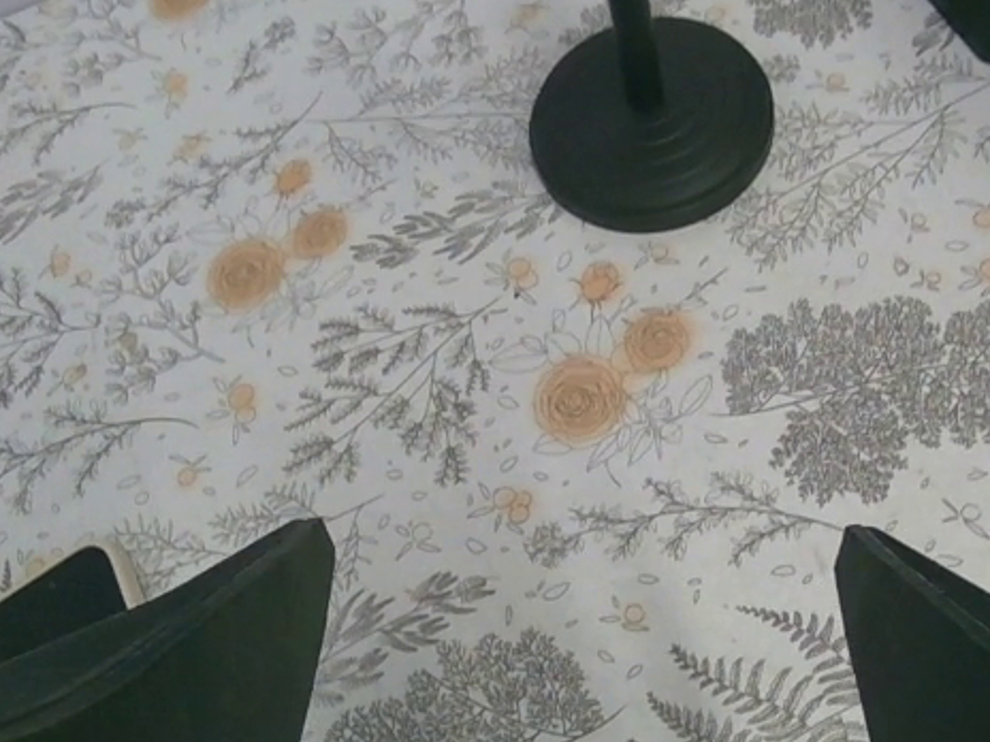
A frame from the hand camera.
Q1. Do you know how far the fingertips are from the black holder at (651, 124)?
A1. ~30.0 centimetres

Q2. Exercise: find the lateral displacement from the fingertips to the phone at (86, 589).
A2. left 21.4 centimetres

Q3. What advance is still needed to bring the fingertips level with the phone at (86, 589)?
A3. ~11.2 centimetres

